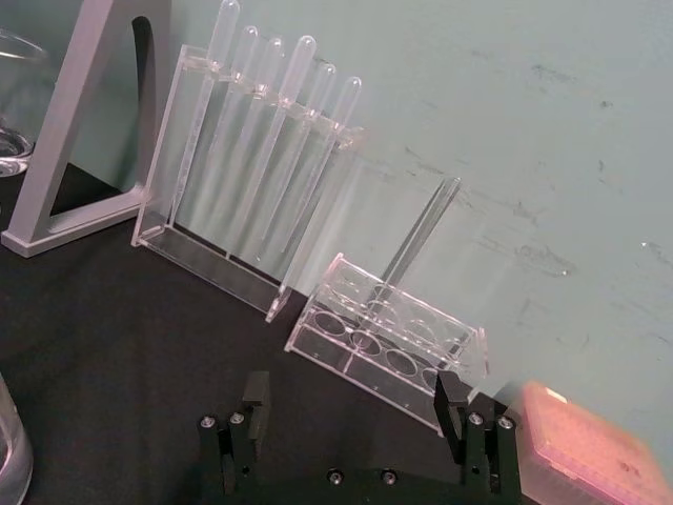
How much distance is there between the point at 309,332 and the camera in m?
0.383

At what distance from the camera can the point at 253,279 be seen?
422 millimetres

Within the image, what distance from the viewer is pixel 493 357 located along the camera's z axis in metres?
0.413

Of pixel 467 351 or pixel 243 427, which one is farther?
pixel 467 351

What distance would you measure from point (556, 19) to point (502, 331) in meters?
0.270

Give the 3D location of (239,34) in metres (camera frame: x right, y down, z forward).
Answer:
(-0.076, -0.175, 0.330)

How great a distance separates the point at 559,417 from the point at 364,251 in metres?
0.226

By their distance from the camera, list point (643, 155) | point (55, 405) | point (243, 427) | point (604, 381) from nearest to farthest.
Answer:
point (243, 427), point (55, 405), point (643, 155), point (604, 381)

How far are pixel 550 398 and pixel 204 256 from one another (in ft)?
1.165

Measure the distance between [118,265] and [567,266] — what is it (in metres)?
0.395

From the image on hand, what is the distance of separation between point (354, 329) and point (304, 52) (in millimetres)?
249

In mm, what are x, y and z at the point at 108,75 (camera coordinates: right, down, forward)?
(-233, -184, 424)

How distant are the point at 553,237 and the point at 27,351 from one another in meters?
0.404

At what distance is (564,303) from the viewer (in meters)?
0.377

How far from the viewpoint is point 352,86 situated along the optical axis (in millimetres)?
309

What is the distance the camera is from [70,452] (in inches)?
8.63

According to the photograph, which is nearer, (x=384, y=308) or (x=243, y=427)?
(x=243, y=427)

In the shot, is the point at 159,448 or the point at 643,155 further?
the point at 643,155

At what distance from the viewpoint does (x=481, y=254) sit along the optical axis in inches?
15.08

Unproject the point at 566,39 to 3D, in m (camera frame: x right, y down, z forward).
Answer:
(0.176, -0.161, 0.310)

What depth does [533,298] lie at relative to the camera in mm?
383

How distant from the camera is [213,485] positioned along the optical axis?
117mm

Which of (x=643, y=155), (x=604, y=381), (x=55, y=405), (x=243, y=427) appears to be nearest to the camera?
(x=243, y=427)
